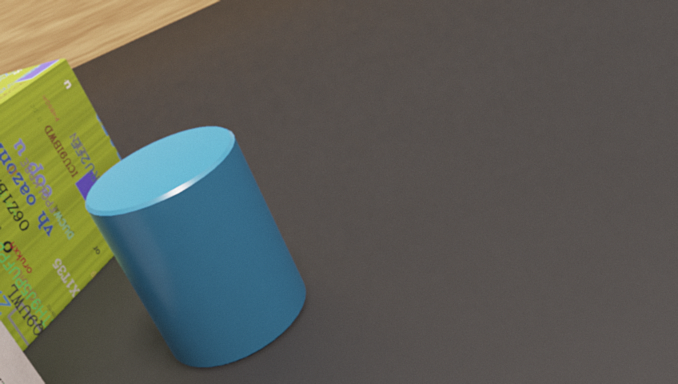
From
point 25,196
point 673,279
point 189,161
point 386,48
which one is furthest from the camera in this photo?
point 386,48

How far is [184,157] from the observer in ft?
0.932

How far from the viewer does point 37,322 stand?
36.4 centimetres

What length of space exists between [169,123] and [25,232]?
0.214m

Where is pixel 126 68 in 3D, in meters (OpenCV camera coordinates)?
(-0.202, -0.118, 0.764)

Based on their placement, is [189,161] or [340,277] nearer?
[189,161]

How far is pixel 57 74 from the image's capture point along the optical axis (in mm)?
388

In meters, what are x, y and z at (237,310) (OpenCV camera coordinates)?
(-0.036, 0.042, 0.283)

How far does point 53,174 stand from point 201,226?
0.475 ft

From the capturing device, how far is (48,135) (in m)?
0.380

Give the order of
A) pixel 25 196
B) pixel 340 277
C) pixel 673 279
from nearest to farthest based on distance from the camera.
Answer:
pixel 673 279
pixel 340 277
pixel 25 196

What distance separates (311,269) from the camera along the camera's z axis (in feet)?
1.077

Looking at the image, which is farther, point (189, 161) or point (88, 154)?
point (88, 154)

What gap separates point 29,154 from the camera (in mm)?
369

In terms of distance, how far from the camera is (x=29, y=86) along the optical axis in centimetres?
37.3

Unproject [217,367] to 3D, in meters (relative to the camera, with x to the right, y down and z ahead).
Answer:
(-0.044, 0.064, 0.293)

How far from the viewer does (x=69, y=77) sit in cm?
39.4

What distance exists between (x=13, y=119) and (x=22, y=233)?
0.170ft

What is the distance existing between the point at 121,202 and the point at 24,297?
4.76 inches

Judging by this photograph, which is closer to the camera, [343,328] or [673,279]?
[673,279]

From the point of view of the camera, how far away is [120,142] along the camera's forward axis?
1.868 ft

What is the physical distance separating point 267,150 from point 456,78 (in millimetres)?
114

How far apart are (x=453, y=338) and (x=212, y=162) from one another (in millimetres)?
99
